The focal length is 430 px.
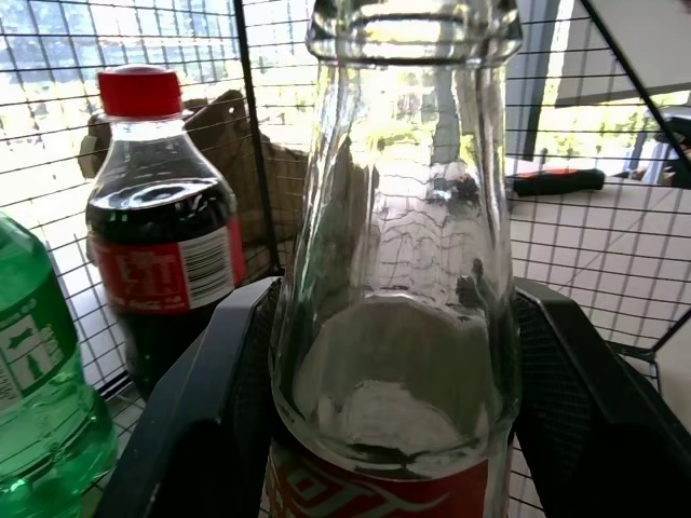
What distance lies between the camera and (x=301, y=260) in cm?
7.2

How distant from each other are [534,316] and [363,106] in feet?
0.15

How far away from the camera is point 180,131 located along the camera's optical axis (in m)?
0.18

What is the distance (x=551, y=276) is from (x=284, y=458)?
317 millimetres

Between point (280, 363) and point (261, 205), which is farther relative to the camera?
point (261, 205)

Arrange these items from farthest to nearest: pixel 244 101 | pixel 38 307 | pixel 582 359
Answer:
pixel 244 101, pixel 38 307, pixel 582 359

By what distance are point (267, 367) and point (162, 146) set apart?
129mm

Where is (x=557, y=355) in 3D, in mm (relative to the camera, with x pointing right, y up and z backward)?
(33, -15, -67)

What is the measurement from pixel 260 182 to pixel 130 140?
15.9 centimetres

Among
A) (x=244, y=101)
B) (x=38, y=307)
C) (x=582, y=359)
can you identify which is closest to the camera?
(x=582, y=359)

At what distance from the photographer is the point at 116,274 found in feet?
0.56

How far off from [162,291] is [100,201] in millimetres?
42

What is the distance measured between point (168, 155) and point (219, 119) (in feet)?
0.46

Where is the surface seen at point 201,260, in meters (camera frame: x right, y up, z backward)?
(-0.060, -0.001, -0.175)

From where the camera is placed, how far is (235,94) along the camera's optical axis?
306 mm

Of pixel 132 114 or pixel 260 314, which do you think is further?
pixel 132 114

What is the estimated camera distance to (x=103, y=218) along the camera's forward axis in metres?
0.16

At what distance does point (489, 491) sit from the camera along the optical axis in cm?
6.9

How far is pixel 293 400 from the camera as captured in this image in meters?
0.07

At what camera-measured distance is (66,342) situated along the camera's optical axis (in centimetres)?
14.6

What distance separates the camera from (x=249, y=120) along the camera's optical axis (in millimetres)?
304

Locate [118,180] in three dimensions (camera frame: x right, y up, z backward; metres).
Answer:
(-0.090, 0.031, -0.166)

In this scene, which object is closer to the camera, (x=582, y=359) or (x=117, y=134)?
(x=582, y=359)
